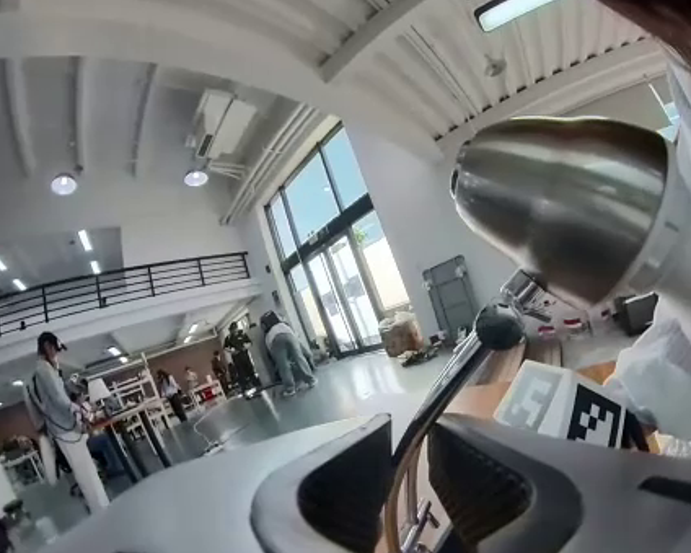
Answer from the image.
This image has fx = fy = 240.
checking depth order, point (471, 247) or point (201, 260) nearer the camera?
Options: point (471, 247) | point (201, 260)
point (471, 247)
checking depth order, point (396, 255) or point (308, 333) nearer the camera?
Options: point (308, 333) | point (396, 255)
point (396, 255)
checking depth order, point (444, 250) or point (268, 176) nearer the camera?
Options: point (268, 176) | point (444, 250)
point (444, 250)
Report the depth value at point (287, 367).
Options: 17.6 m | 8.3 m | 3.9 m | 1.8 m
3.9 m
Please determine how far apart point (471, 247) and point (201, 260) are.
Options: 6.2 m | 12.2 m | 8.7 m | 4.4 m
6.2 m
